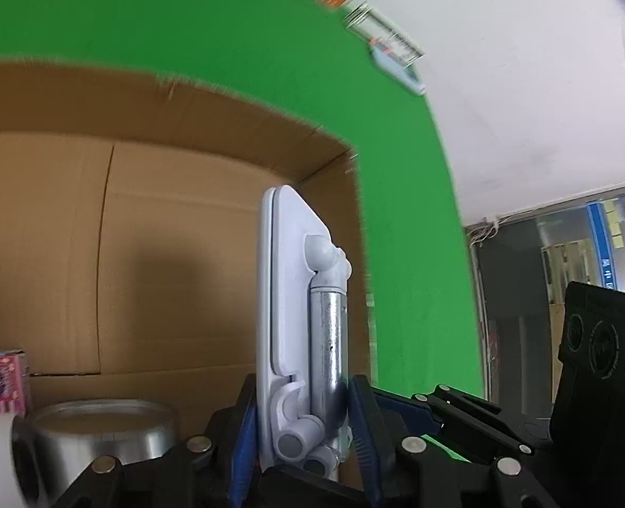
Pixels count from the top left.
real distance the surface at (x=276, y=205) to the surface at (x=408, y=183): 36.6 cm
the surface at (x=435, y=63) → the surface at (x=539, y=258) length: 162.1 cm
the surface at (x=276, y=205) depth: 11.9 cm
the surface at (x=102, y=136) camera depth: 17.6 cm
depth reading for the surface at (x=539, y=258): 170.6 cm
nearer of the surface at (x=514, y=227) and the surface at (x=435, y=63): the surface at (x=435, y=63)
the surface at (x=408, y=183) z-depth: 44.2 cm
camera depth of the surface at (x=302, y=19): 38.7 cm
